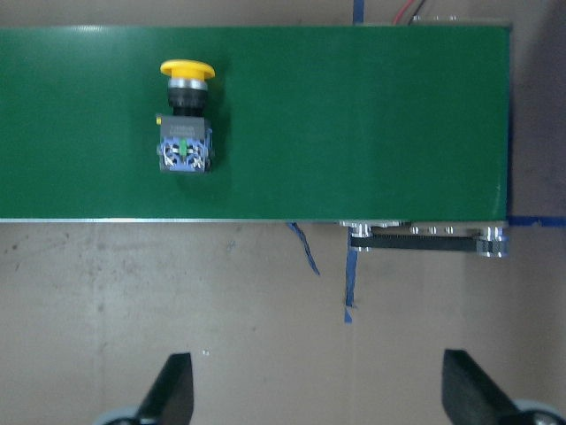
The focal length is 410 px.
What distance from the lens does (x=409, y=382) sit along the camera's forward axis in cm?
40.7

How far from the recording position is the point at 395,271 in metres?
0.401

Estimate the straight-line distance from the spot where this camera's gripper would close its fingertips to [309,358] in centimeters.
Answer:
26.1

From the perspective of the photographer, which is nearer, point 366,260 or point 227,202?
point 227,202

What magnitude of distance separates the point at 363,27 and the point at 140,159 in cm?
20.3

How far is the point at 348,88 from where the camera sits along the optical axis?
1.060ft

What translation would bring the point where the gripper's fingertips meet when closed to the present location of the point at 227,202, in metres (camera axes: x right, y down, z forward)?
(-0.057, -0.066, 0.168)

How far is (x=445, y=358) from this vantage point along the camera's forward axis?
0.466ft

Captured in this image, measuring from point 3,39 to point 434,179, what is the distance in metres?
0.358

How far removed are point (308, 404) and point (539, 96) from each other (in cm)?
37.3

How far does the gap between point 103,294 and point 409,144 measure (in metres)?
0.317

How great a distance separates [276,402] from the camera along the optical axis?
1.342 feet

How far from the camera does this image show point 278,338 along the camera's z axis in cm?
40.6

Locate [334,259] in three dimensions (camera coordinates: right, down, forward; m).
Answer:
(0.049, 0.046, 0.401)

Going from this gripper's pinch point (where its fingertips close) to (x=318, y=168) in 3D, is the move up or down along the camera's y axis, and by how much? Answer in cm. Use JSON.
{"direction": "up", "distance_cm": 9.3}

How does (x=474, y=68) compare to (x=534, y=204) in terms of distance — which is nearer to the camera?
(x=474, y=68)

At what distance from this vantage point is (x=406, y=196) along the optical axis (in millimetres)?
326

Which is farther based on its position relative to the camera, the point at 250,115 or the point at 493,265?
the point at 493,265

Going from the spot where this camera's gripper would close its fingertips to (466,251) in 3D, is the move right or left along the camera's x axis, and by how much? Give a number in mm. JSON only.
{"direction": "right", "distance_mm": 135}

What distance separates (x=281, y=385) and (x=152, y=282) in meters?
0.163

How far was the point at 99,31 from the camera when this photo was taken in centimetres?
32.1

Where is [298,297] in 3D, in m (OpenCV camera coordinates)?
(0.013, 0.084, 0.403)

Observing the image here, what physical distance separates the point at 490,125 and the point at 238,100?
0.200m

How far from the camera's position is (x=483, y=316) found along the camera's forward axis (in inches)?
15.88

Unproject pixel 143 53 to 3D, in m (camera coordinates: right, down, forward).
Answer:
(-0.111, -0.125, 0.322)
